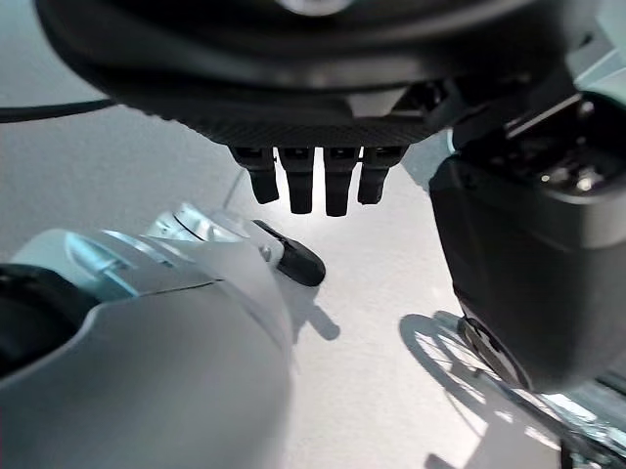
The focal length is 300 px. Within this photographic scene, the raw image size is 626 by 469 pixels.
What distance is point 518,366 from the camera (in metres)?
0.102

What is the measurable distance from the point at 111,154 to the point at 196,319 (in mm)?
658

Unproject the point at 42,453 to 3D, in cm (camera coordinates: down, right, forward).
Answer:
(4.9, -6.7, 6.8)

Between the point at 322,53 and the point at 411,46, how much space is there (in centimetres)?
1.4

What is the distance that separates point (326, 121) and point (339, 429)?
68.3 centimetres

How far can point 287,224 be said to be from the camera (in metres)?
0.632

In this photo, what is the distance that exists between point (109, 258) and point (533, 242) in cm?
15.6

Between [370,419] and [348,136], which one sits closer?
[348,136]

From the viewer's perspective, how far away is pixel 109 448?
0.264 feet

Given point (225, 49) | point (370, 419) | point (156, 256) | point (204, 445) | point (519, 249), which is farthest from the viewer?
point (370, 419)

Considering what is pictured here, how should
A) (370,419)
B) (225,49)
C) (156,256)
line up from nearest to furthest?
(225,49) < (156,256) < (370,419)

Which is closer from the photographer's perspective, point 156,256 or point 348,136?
point 348,136

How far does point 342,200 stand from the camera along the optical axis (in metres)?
0.163

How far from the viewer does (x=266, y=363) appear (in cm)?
16.2

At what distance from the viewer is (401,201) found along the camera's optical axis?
2.129 ft

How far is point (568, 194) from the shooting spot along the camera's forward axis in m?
0.057

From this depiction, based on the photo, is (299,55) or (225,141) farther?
(225,141)

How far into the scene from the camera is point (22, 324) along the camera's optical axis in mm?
83

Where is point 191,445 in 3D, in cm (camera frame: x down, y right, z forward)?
(7.1, -4.8, 10.5)

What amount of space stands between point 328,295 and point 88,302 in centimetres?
53.4

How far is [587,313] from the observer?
7.1 centimetres

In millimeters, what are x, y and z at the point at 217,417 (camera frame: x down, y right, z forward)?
(70, -44, 120)

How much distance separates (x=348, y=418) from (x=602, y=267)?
2.151ft
